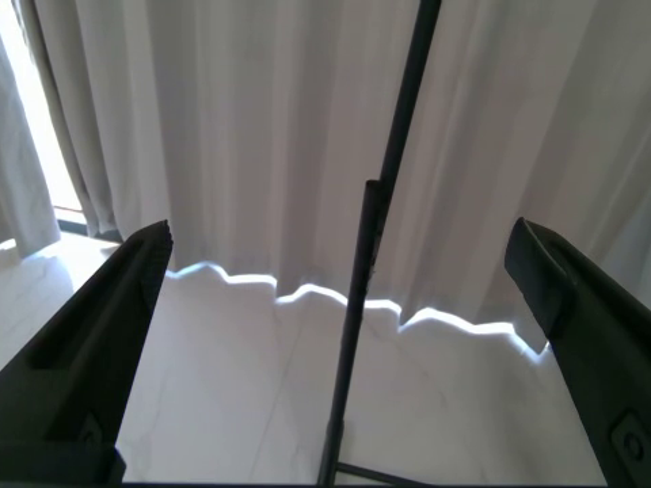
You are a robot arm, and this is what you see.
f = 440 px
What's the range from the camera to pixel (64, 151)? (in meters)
1.35 m
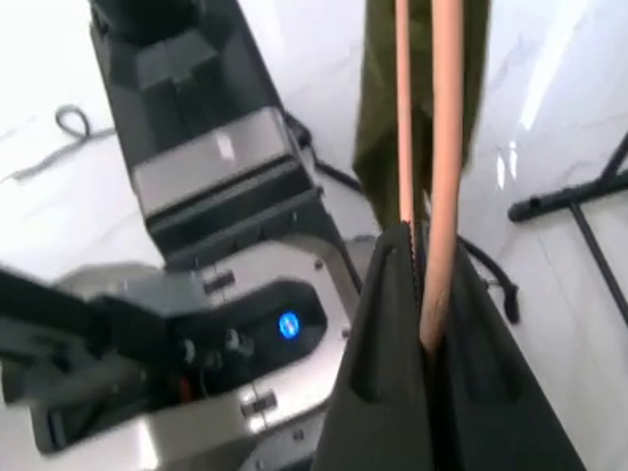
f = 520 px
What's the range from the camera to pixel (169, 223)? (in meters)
0.46 m
